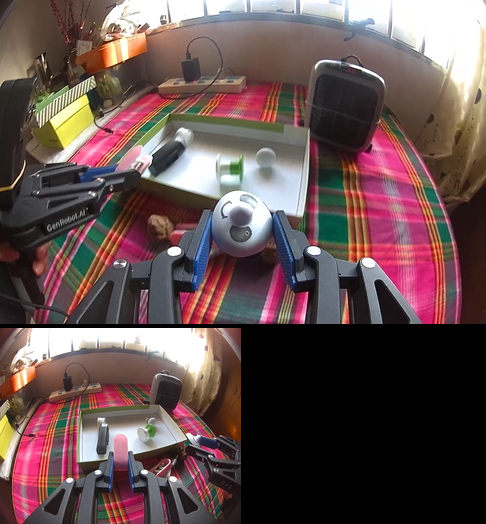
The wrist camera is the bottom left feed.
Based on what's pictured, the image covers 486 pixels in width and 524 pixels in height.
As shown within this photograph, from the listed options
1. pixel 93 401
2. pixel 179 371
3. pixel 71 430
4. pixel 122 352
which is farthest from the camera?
pixel 179 371

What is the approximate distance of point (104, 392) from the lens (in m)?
0.392

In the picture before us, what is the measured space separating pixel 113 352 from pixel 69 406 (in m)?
0.357

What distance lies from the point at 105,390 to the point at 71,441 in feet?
1.011

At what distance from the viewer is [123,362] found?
412mm

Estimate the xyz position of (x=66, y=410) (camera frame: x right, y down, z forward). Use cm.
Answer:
(-19.0, -7.0, 28.2)

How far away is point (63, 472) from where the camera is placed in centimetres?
14.4

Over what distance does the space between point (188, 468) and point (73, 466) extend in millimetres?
257

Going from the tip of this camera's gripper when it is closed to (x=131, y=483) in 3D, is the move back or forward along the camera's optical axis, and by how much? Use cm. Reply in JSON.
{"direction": "back", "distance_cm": 5.8}

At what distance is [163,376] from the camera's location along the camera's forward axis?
9.37 inches

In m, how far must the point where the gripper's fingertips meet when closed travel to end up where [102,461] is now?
0.033

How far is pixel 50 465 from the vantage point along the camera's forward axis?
0.147 m

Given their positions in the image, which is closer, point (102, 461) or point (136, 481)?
point (136, 481)

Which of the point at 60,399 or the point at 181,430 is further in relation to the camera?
the point at 60,399

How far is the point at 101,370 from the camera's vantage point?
0.416 meters

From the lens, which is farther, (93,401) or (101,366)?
(101,366)

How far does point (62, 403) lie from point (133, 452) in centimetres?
33.2

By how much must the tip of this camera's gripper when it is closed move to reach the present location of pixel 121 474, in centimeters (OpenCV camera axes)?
(0.1, 4.6, 2.6)

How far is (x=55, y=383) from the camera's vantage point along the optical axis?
1.195 ft

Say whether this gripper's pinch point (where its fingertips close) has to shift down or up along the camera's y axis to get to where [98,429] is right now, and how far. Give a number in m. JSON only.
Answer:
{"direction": "up", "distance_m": 0.036}

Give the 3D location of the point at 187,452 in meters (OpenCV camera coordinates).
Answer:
(0.109, 0.036, 0.119)

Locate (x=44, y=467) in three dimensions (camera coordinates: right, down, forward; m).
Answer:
(-0.165, 0.079, 0.141)

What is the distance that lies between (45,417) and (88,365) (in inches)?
13.04

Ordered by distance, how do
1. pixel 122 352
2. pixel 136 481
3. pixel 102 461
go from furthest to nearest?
pixel 122 352, pixel 102 461, pixel 136 481

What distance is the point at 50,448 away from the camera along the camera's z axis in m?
0.175

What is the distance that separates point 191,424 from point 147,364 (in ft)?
1.382

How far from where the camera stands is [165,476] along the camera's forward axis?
150 mm
